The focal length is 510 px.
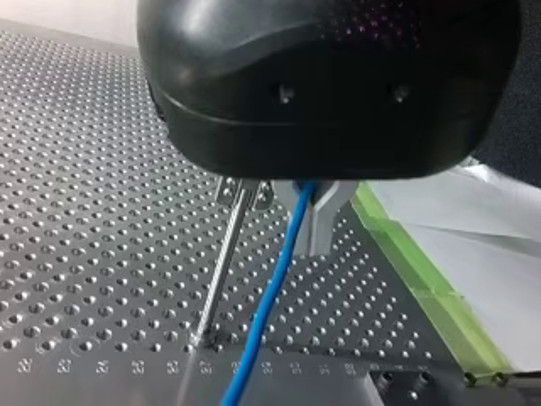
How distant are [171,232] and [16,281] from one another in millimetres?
127

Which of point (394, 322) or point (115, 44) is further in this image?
point (115, 44)

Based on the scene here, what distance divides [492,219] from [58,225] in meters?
0.52

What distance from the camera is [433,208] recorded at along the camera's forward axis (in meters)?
0.63

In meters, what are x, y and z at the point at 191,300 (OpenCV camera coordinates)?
(-0.055, 0.068, 0.358)

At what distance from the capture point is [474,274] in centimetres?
51.2

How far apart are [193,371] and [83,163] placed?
0.26 metres

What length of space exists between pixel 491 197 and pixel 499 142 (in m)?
0.15

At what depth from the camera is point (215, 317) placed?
0.35 metres

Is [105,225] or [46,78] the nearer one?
[105,225]

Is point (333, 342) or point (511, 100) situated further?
point (511, 100)

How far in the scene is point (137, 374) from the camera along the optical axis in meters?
0.29

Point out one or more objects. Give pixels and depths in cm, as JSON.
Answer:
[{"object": "thin upright post", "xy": [220, 271], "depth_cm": 30.1}, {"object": "white sheet", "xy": [516, 286], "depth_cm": 51.8}]

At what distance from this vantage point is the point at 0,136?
18.85 inches

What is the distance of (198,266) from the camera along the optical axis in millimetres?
393

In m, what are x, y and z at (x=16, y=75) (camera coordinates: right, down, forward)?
(-0.299, -0.150, 0.613)

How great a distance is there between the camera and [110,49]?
79.7cm

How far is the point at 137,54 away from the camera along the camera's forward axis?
82.0 cm
